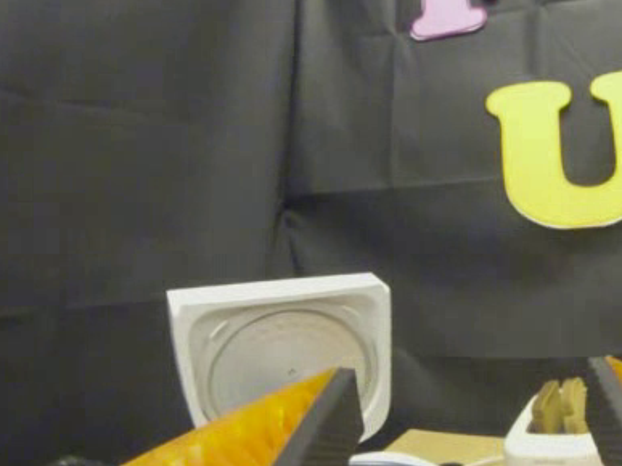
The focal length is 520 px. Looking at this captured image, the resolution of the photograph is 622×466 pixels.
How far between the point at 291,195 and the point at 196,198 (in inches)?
10.62

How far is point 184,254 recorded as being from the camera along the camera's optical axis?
1106 millimetres

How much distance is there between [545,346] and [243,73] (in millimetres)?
1006

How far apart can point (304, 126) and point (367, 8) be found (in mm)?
386

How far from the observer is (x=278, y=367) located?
0.577 m

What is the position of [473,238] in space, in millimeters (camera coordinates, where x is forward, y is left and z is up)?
(1012, -329, -17)

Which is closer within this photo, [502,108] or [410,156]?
[502,108]

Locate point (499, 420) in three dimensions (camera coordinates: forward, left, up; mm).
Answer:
(1000, -368, -477)

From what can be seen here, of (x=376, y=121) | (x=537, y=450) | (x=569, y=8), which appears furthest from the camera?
(x=376, y=121)

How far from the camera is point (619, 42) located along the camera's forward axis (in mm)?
821

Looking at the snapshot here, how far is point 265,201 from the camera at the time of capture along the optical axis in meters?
1.290

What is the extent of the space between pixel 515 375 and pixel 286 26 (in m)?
1.178

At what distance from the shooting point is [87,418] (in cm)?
88.7

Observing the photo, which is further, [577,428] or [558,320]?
[558,320]

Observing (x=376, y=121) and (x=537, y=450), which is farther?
(x=376, y=121)

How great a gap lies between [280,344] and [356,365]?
10.5 cm

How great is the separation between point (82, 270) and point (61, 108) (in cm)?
33.9

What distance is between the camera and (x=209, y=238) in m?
1.158

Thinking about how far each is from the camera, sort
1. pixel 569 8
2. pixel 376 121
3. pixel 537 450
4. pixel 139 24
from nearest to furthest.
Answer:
pixel 537 450, pixel 569 8, pixel 139 24, pixel 376 121

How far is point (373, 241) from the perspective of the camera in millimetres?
1157

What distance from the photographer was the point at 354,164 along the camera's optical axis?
1.194 meters

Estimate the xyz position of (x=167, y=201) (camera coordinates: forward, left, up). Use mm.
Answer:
(1083, 312, 64)

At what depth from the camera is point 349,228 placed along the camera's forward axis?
1.196 metres
